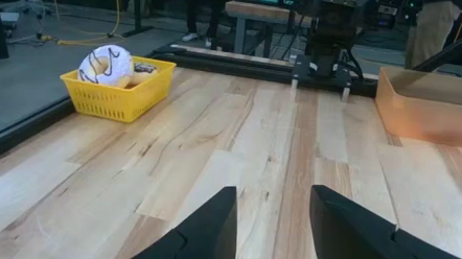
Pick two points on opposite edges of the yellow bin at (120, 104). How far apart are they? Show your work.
Real size ≈ 15.9 cm
Opposite edges: (73, 103), (171, 80)
Size in the image = √((171 − 73)² + (103 − 80)²) = 101 px
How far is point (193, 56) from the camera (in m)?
0.810
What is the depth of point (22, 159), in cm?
39.1
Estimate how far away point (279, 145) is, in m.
0.481
